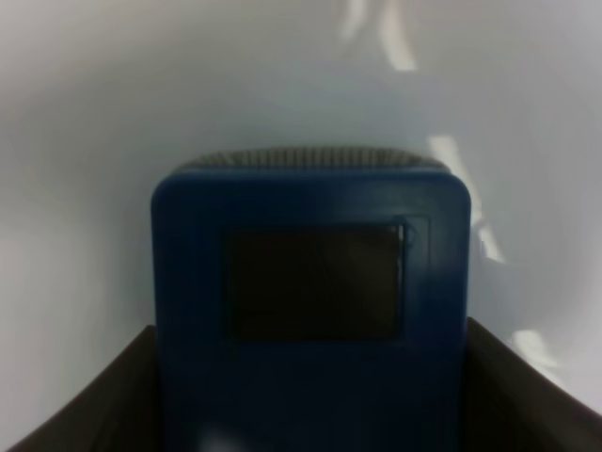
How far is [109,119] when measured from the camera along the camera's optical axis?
12.6 cm

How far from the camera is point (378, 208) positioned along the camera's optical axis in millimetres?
95

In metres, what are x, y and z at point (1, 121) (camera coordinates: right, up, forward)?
(-0.066, 0.023, 0.126)

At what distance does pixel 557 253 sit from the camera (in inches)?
5.05

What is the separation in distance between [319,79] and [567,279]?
71 mm

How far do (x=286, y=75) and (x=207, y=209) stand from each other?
0.04 metres

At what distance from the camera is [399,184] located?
94 mm

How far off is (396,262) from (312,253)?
0.046 ft

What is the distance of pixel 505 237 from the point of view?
12.8 centimetres

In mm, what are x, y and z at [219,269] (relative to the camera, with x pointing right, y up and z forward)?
(-14, -7, 96)

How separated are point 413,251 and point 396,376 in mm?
22

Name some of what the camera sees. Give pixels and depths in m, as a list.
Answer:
- eraser (310, 282): 0.097 m

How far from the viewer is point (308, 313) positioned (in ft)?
0.32

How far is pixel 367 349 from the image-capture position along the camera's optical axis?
0.10 meters

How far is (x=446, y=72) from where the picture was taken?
12.2 cm
